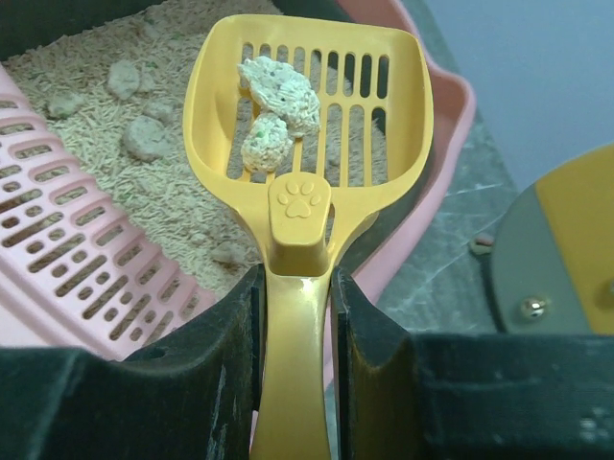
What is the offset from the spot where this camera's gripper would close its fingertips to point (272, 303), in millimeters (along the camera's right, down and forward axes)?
(-9, 5, -20)

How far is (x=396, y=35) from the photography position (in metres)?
0.202

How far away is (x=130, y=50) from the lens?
0.934 feet

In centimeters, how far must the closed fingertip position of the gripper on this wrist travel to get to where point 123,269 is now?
8.5

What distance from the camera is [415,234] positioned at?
249 mm

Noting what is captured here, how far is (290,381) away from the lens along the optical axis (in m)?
0.118

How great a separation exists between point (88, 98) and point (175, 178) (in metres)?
0.070

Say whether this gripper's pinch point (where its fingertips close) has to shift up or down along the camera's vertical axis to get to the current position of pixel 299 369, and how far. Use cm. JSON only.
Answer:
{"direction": "down", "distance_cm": 2.2}

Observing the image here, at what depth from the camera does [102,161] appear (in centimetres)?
25.2

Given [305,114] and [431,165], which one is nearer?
[305,114]

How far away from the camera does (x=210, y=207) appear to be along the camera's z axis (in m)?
0.281

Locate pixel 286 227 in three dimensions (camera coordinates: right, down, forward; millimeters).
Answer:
(-6, -1, 125)

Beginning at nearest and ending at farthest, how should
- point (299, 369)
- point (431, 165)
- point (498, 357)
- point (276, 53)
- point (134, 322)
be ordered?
point (498, 357)
point (299, 369)
point (134, 322)
point (276, 53)
point (431, 165)

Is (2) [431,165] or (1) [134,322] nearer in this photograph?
(1) [134,322]

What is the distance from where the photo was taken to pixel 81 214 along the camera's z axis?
0.184 meters

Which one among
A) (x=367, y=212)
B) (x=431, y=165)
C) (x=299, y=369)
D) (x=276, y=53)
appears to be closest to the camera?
(x=299, y=369)

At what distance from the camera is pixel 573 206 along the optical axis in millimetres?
351

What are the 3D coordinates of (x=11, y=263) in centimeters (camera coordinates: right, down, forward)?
(-11.0, 1.2, 15.6)

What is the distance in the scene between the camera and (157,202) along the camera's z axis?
265mm

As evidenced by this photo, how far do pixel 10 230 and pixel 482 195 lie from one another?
0.483m

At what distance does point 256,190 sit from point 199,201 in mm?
138

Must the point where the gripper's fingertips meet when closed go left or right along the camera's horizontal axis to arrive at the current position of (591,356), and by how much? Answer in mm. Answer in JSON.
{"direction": "right", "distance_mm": 25}

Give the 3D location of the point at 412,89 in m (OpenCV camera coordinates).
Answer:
(0.049, -0.066, 0.194)

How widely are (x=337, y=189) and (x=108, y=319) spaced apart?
0.354ft

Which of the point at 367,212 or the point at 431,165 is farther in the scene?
the point at 431,165

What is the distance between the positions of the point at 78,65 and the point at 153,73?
0.045 metres

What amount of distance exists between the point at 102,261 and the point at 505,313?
0.369 m
